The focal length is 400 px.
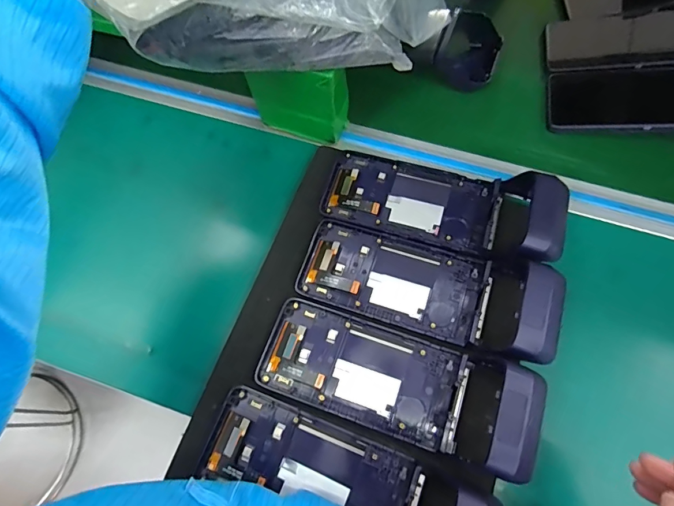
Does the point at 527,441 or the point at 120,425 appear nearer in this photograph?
the point at 527,441

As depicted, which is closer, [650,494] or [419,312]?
[650,494]

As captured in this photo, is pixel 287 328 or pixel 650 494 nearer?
pixel 650 494

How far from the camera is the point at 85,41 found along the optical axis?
239mm

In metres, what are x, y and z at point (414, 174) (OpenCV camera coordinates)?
(0.081, -0.080, 0.408)

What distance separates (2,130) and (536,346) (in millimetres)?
361

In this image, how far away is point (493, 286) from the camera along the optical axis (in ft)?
1.183

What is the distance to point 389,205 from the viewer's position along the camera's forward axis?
15.60 inches

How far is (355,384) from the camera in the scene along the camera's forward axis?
33.8 cm

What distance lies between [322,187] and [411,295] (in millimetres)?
143

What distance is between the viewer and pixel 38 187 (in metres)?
0.246

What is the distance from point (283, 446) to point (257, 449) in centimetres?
2.1

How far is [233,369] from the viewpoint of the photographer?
0.352 meters

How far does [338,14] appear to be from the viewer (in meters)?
0.306

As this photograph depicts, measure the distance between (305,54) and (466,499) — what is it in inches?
13.72

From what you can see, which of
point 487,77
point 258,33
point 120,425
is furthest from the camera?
point 120,425

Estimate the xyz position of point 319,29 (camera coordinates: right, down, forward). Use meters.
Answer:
(-0.012, -0.173, 0.311)

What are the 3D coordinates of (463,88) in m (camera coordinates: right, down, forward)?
(0.146, -0.189, 0.454)

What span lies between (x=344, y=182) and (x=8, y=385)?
0.299 m

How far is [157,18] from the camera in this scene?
0.286 metres

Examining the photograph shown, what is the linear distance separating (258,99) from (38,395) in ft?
3.434

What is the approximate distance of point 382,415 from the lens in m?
0.326

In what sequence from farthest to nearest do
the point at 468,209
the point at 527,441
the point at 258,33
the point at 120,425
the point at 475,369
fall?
the point at 120,425, the point at 468,209, the point at 475,369, the point at 258,33, the point at 527,441
